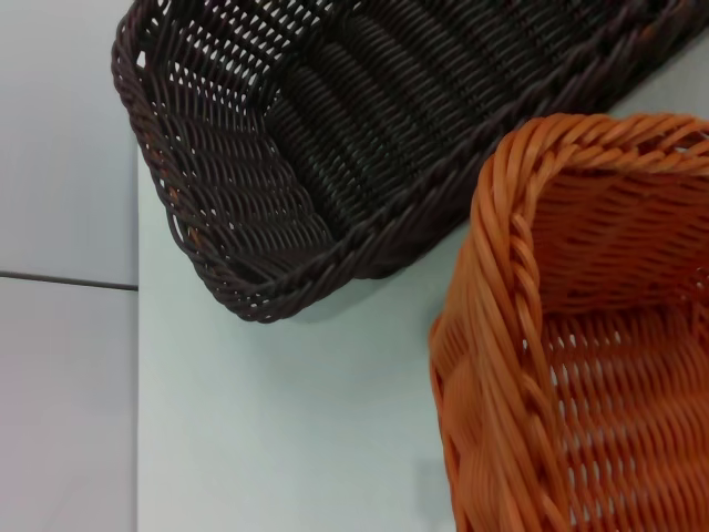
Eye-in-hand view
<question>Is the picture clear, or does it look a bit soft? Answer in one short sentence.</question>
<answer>The picture looks a little soft, but the main shapes are easy to make out.</answer>
<question>How much distance separates the camera from point [24, 248]? Tell me briefly.</question>
<answer>415 mm from the camera.</answer>
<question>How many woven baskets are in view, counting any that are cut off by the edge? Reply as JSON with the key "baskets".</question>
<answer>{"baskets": 2}</answer>
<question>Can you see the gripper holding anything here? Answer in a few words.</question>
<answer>No, nothing visibly held</answer>
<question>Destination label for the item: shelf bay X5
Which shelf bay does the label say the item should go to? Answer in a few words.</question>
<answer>Shelf bay X5</answer>
